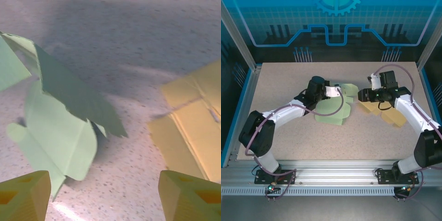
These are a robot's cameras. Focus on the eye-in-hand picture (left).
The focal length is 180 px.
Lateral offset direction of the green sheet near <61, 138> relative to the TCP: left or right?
left
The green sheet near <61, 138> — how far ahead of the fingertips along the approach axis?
191 mm
